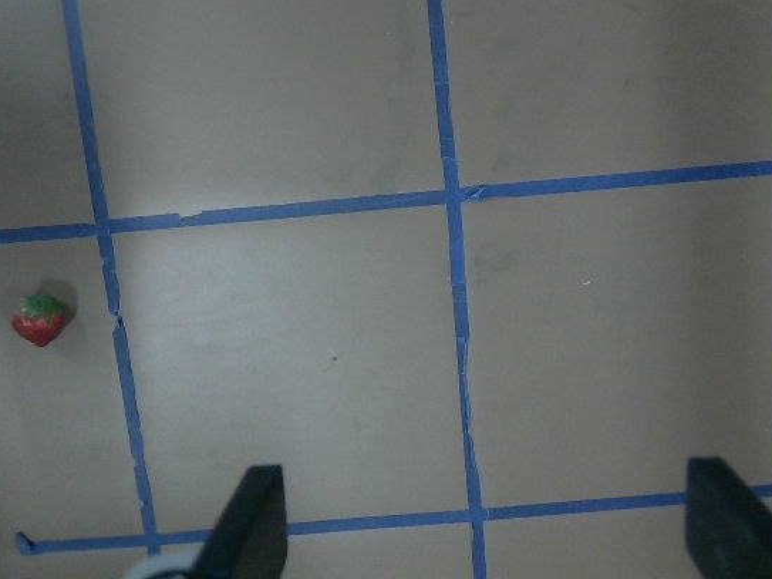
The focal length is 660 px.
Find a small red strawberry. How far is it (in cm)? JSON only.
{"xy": [39, 322], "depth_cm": 43.9}
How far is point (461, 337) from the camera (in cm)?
47.0
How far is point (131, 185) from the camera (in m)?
0.46
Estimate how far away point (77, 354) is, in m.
0.47
